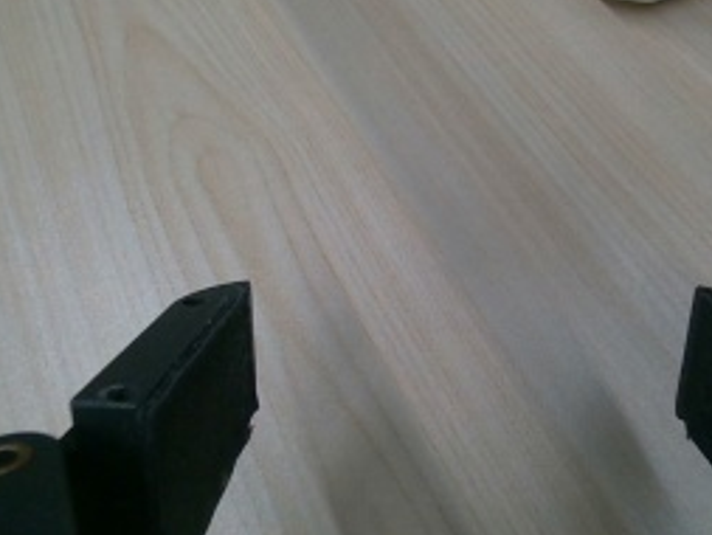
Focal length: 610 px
Measured from the camera, the spot at (462, 54) is 16 centimetres away.
From the camera, the spot at (40, 85) is more distant than the spot at (643, 404) by 6 centimetres.
The direct distance between the spot at (643, 404) and the spot at (462, 54) works out to 10 centimetres.
From the lens, the spot at (206, 49) is about 17 centimetres away.
The distance between the camera and the spot at (35, 232) comes out to 15 centimetres.
